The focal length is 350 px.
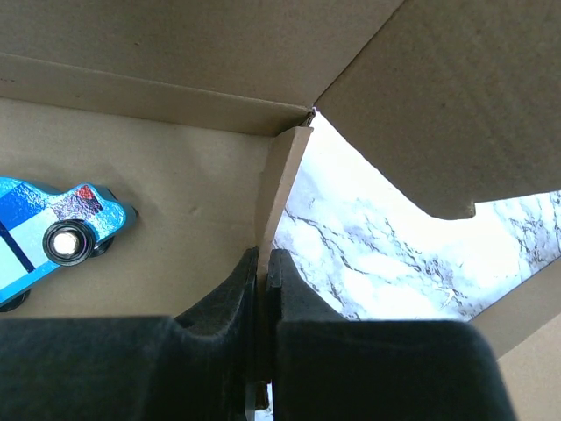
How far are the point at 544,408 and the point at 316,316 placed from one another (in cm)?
17.1

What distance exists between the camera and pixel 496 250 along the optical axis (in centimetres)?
19.4

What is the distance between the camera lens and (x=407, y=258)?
18.1cm

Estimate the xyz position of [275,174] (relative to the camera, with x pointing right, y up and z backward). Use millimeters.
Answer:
(-3, 16, -142)

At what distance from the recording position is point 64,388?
3.0 centimetres

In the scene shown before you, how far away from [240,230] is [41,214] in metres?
0.076

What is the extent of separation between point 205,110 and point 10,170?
0.082 m

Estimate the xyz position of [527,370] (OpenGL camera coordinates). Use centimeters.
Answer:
(11.9, -7.7, -16.6)

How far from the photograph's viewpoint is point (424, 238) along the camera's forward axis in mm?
182

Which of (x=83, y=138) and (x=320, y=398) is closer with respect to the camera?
(x=320, y=398)

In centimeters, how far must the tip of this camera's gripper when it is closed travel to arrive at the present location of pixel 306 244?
2.6

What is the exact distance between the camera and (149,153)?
5.72 inches

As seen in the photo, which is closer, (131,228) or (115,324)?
(115,324)

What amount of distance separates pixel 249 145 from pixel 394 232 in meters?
0.086

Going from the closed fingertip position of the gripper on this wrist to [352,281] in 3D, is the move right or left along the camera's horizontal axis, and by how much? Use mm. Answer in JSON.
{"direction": "right", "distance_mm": 43}

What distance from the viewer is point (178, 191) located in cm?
14.9

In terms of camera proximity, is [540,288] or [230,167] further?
[540,288]

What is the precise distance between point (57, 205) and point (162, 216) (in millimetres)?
40

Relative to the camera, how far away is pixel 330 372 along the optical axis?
31mm

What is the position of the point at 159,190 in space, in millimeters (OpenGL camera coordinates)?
(-53, 9, -147)

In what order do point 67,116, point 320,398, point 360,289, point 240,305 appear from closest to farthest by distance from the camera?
point 320,398 → point 240,305 → point 67,116 → point 360,289

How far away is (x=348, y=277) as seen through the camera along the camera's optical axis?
0.572ft

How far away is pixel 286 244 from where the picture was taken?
0.165 meters

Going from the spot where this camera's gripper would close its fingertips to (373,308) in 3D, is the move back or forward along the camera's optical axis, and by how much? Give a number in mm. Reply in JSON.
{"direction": "forward", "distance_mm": 31}

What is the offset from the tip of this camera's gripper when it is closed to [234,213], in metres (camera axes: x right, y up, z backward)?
(-0.015, 0.018, -0.006)

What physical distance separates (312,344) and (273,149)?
12.4cm

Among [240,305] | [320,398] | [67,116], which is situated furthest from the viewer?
[67,116]
